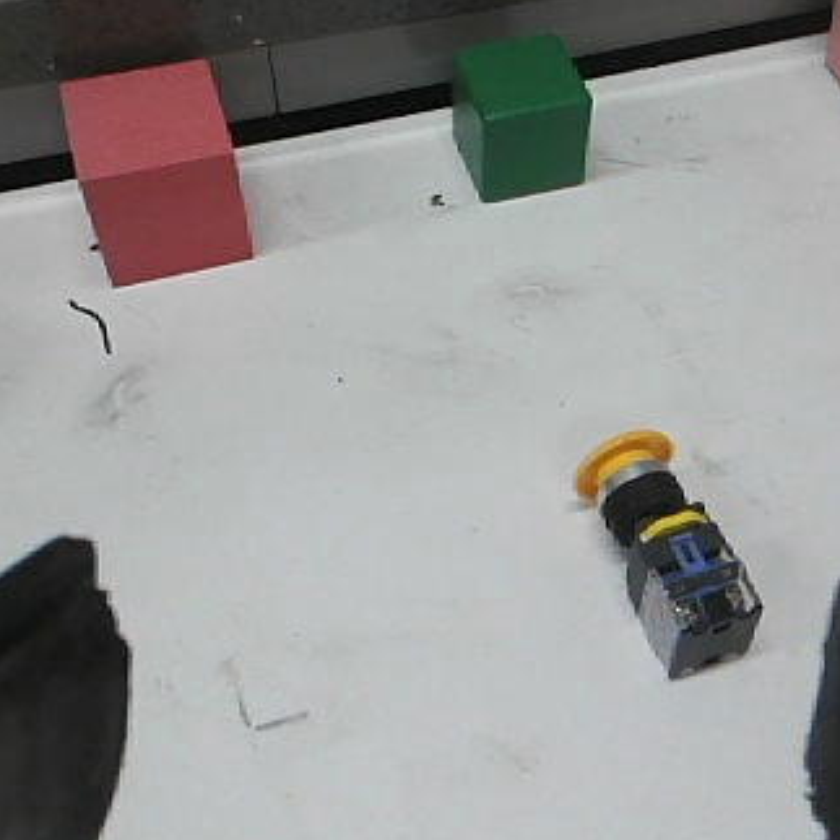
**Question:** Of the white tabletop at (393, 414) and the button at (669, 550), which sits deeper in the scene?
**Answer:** the white tabletop

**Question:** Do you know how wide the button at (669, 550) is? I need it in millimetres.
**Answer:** about 33 millimetres

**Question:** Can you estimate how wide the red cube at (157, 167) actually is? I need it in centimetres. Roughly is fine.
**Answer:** about 6 centimetres

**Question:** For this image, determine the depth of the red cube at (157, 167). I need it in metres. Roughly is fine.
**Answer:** about 0.48 metres

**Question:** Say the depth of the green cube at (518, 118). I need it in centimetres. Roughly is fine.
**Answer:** about 52 centimetres

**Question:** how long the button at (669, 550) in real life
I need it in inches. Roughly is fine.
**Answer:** about 3 inches

